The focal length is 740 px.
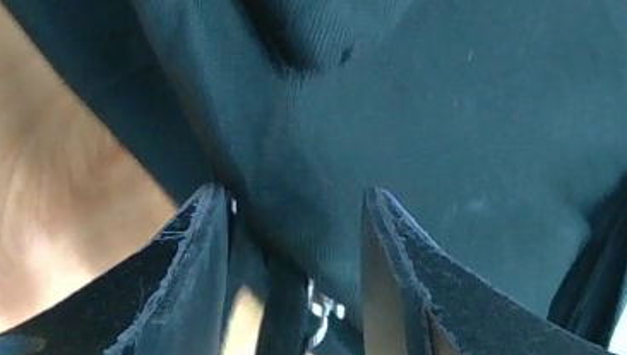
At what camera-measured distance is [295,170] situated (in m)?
0.178

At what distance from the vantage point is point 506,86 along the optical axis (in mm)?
291

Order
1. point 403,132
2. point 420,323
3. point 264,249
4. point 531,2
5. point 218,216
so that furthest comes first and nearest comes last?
point 531,2 > point 403,132 > point 264,249 > point 218,216 > point 420,323

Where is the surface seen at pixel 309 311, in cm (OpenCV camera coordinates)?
(-0.1, 3.1, 17.9)

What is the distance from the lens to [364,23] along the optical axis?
0.157 metres

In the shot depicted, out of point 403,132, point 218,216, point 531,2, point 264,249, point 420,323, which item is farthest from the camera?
point 531,2

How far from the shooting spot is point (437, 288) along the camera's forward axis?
0.094m

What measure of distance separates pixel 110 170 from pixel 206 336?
0.107 metres

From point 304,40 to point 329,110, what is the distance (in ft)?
0.212

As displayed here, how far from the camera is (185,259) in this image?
103 millimetres

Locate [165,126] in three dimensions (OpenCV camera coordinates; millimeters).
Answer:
(-39, -14, 191)

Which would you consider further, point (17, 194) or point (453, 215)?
point (453, 215)

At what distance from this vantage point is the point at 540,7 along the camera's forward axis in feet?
1.022

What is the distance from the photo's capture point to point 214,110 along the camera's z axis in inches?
5.78

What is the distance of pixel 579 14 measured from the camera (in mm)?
333

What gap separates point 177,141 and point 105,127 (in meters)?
0.022

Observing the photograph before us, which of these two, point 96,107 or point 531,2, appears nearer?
point 96,107

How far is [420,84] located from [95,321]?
188 mm

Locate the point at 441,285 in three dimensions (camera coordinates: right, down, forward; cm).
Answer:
(1.6, 1.3, 9.5)

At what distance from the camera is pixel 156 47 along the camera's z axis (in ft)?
0.450

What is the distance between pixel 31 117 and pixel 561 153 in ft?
0.719

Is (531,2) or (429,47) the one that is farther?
(531,2)

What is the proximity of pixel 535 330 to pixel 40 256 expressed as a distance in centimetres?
14.4
